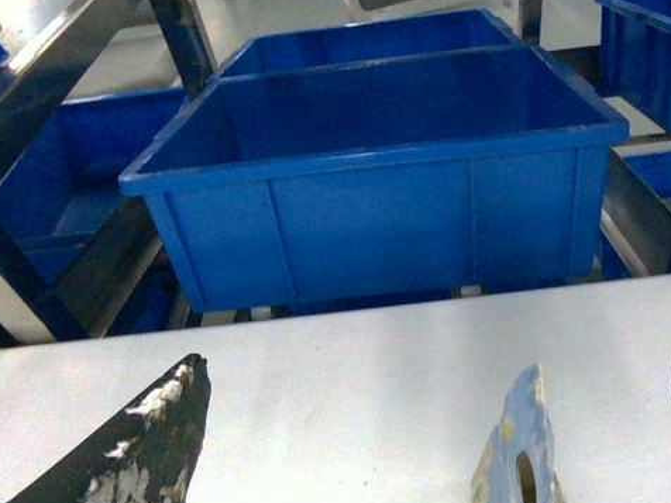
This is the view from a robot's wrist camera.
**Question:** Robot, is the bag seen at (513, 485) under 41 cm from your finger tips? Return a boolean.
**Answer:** True

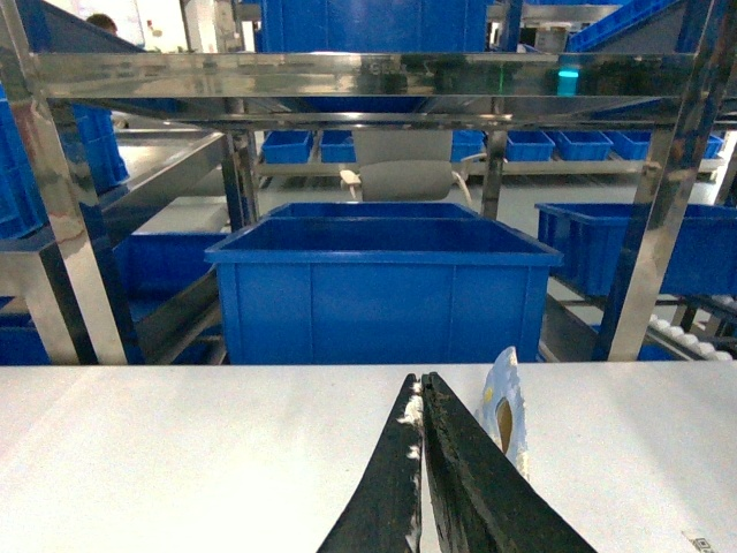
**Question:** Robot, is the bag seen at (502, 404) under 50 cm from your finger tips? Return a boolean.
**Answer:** True

